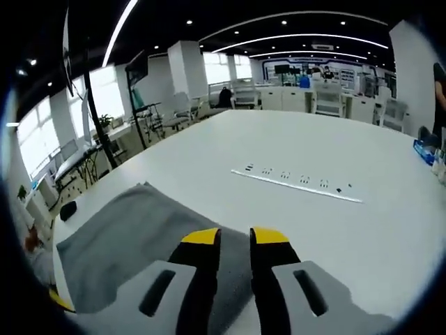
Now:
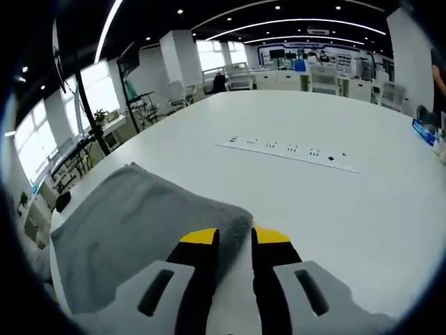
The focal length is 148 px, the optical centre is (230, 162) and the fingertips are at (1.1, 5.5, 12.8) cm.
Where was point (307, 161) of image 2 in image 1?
[315, 192]
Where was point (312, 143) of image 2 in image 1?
[321, 174]
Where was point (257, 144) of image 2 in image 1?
[271, 174]
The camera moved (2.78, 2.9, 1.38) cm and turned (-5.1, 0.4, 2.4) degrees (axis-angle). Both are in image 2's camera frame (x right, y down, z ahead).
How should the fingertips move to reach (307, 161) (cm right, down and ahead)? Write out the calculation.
Same point in image 1: (315, 192)
Lens distortion: too large to triangulate
Estimated depth ~ 21.7 cm
Right of the camera ~ 12.6 cm
Down from the camera ~ -0.2 cm
Offset = (right, down, depth) - fingertips = (12.6, -0.2, 21.7) - (1.1, 5.5, 12.8) = (11.5, -5.7, 8.9) cm
Between the fingers? no
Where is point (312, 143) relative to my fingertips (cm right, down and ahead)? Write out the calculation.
Same point in image 1: (321, 174)
Lens distortion: too large to triangulate
Estimated depth ~ 25.3 cm
Right of the camera ~ 16.0 cm
Down from the camera ~ -3.8 cm
Offset = (right, down, depth) - fingertips = (16.0, -3.8, 25.3) - (1.1, 5.5, 12.8) = (14.9, -9.3, 12.5) cm
Between the fingers? no
